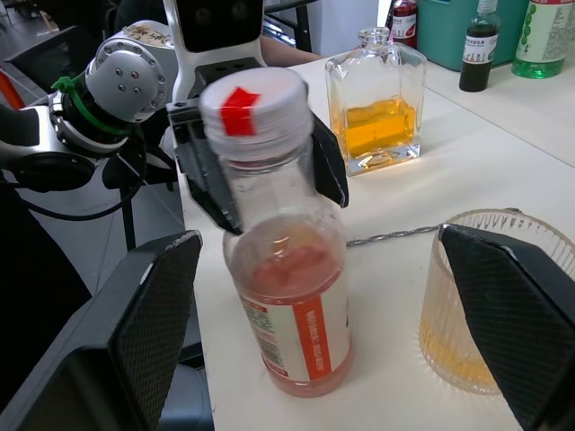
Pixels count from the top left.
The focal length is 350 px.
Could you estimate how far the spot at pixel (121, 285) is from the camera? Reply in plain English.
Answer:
Close to 6.7 cm.
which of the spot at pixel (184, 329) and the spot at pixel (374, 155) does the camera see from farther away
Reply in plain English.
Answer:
The spot at pixel (374, 155).
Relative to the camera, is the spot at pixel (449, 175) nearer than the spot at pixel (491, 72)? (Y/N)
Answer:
Y
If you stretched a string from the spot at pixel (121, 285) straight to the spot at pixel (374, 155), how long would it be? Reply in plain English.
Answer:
Approximately 35.8 cm.
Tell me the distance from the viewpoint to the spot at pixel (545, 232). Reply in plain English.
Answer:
18.4 cm from the camera.
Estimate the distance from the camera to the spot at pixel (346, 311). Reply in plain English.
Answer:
Close to 20.1 cm.
